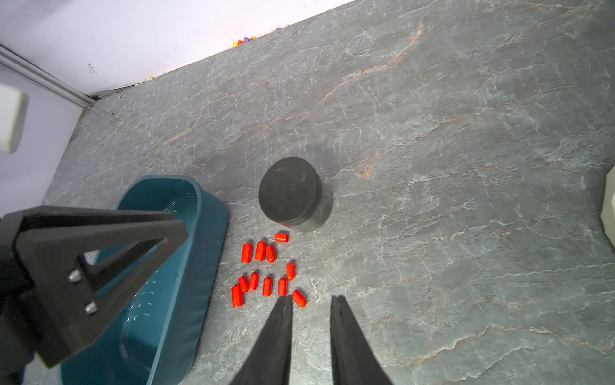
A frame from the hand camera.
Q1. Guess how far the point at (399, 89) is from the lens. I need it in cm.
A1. Approximately 28.5 cm.

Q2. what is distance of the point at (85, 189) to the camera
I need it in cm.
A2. Estimated at 47.6 cm.

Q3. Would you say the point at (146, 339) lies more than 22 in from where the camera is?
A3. no

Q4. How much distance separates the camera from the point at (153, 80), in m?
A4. About 0.527 m from the camera.

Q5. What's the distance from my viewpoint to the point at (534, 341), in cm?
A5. The point at (534, 341) sits about 17.1 cm away.

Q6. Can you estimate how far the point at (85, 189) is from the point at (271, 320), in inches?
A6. 24.6 in

